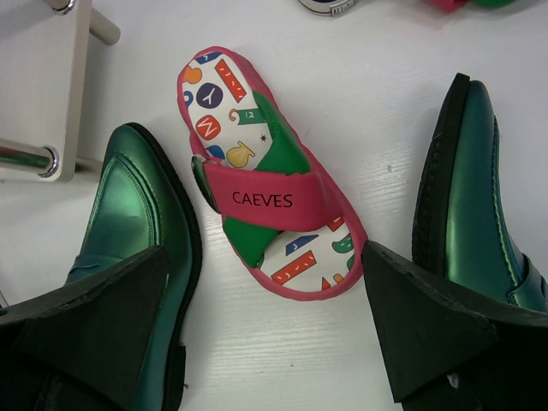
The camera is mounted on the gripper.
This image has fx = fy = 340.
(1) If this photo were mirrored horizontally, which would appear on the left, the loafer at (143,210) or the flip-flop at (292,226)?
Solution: the flip-flop
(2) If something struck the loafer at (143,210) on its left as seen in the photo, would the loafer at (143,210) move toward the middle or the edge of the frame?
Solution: the middle
